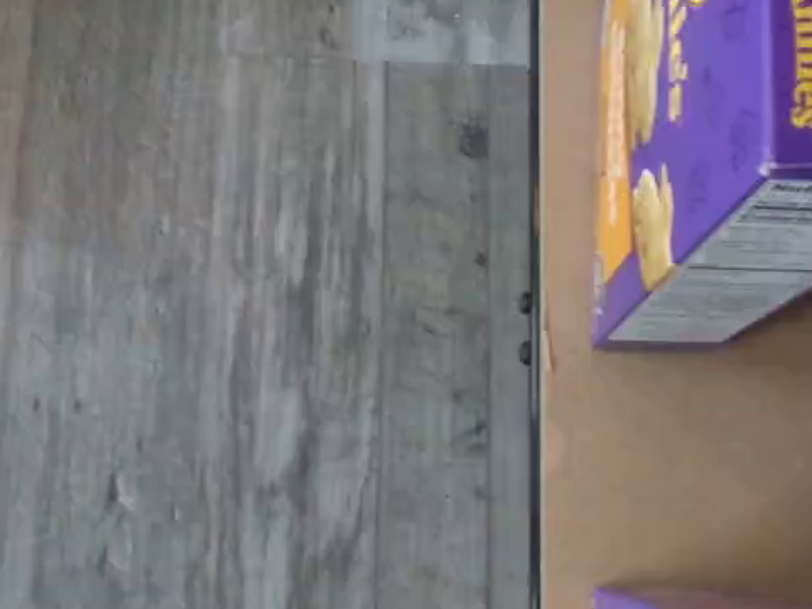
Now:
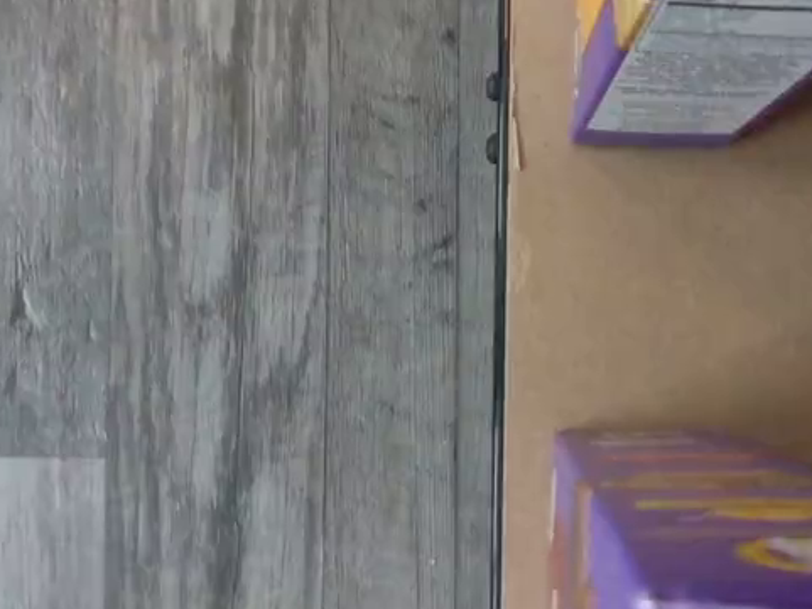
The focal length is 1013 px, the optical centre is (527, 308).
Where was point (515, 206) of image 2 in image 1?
[548, 400]
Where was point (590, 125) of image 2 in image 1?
[610, 337]
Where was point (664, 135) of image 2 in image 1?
[667, 344]
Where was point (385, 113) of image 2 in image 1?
[429, 323]
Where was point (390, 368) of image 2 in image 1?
[432, 540]
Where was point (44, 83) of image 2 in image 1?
[145, 303]
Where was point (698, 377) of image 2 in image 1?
[702, 540]
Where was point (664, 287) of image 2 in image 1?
[671, 465]
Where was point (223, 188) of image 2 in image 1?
[293, 386]
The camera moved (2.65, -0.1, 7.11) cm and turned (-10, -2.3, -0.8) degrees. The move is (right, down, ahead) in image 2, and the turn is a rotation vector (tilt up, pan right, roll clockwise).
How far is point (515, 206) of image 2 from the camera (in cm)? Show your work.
In image 1: (548, 400)
Lens distortion: small
With the camera's turn undone = (548, 400) rotated by (10, 2.3, 0.8) degrees = (589, 223)
Shift in x = 589 - 515 = 74 px
Pixels from centre = 589 - 527 = 62 px
Depth = (focal length × move right - pixels from centre × move ahead) / shift = (1013 × 2.65 - 62 × 7.11) / 74 = (2684.45 - 440.82) / 74 = 2243.63 / 74 = 30.3 cm
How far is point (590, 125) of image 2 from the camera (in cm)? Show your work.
In image 1: (610, 337)
Lens distortion: small
With the camera's turn undone = (610, 337) rotated by (10, 2.3, 0.8) degrees = (653, 160)
Shift in x = 653 - 590 = 63 px
Pixels from centre = 653 - 527 = 126 px
Depth = (focal length × move right - pixels from centre × move ahead) / shift = (1013 × 2.65 - 126 × 7.11) / 63 = (2684.45 - 895.86) / 63 = 1788.59 / 63 = 28.4 cm
